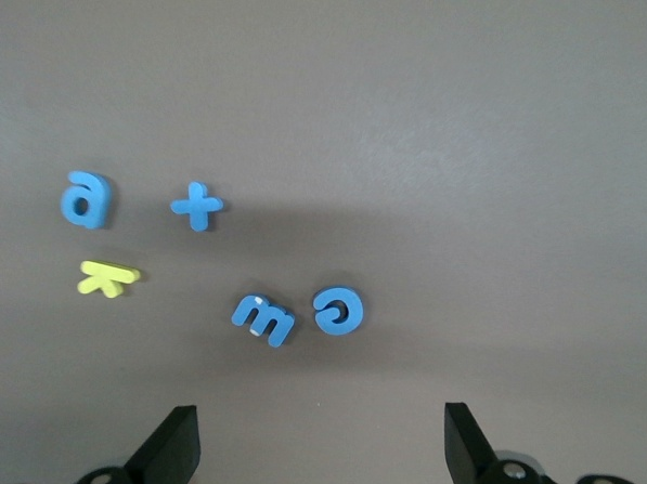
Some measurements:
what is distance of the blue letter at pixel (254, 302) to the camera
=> Roughly 26.9 centimeters from the viewpoint.
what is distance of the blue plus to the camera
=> Roughly 25.7 centimeters from the viewpoint.
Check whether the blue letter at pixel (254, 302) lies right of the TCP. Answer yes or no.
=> no
